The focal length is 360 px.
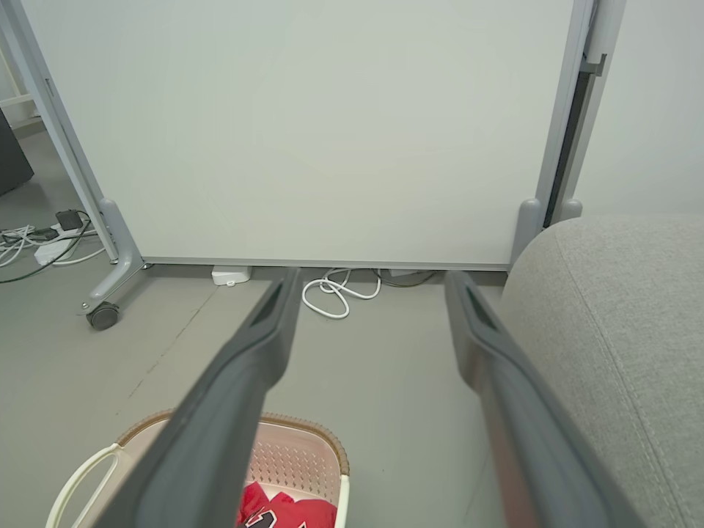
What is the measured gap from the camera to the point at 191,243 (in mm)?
891

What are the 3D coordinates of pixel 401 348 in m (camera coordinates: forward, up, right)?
(0.721, -0.172, 0.100)

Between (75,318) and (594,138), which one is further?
(75,318)

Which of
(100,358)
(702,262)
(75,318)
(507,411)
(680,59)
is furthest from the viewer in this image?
(75,318)

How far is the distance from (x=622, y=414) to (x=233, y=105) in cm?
73.3

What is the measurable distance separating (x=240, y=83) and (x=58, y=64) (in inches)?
14.46

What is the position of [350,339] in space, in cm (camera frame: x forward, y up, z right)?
(75.3, -15.8, -0.3)

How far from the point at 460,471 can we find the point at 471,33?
68.1cm

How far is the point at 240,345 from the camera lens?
0.08 m

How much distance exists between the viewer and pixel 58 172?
1910mm

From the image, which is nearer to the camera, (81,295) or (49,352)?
(49,352)

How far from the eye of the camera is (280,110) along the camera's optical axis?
26.54 inches

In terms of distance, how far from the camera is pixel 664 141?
583 millimetres

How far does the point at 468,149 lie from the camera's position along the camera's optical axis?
2.154 ft

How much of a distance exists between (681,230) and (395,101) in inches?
18.51

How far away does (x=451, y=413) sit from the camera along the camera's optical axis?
592 millimetres

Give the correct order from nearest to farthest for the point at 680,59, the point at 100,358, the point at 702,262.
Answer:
the point at 702,262, the point at 680,59, the point at 100,358

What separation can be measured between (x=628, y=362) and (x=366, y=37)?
1.932 ft

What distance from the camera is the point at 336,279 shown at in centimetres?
92.3

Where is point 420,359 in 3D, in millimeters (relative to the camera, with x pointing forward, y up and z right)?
(694, -188, 134)

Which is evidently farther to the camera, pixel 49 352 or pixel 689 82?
pixel 49 352

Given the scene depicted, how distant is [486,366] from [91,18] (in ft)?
2.86

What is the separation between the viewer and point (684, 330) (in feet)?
0.80
